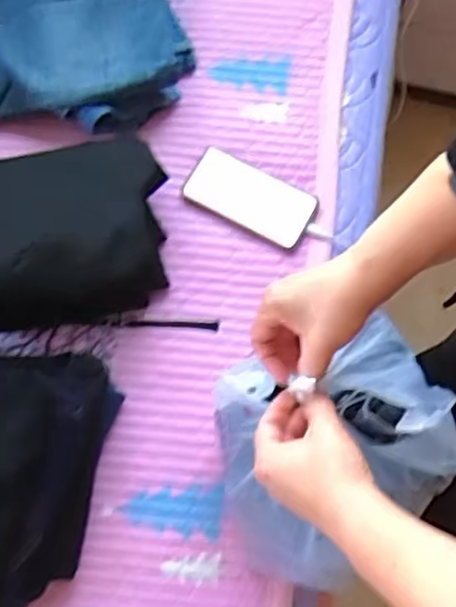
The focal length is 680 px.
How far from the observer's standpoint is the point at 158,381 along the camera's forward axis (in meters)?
0.777

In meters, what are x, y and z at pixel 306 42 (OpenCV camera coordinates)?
(0.106, -0.352, 0.910)

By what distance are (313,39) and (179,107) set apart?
21.0 cm

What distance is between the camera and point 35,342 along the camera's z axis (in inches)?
30.78

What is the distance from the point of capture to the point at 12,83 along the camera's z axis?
83.0 centimetres

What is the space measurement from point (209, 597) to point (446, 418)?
0.340 meters

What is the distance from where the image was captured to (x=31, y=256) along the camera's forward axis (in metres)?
0.711

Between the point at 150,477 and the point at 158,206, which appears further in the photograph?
the point at 158,206

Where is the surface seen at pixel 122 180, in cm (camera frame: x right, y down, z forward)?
(-11.7, -13.7, 75.9)

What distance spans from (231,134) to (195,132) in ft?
0.151

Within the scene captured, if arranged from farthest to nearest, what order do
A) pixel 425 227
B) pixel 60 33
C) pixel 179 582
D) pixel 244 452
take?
pixel 60 33, pixel 179 582, pixel 244 452, pixel 425 227

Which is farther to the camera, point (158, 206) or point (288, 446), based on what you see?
point (158, 206)

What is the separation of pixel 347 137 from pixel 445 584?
0.638 meters

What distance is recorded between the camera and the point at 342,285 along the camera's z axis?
1.521 feet

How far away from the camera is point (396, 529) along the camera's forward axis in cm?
40.9

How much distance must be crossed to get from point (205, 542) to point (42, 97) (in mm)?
552

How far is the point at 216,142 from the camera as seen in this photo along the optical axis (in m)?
0.865

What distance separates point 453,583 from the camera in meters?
0.366

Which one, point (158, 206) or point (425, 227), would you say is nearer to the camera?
point (425, 227)

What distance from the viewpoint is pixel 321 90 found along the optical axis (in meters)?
0.894

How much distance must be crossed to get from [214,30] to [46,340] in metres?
0.470

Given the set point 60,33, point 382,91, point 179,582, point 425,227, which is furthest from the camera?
point 382,91

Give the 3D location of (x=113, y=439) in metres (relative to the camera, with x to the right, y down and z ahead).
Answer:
(-0.127, 0.151, 0.761)
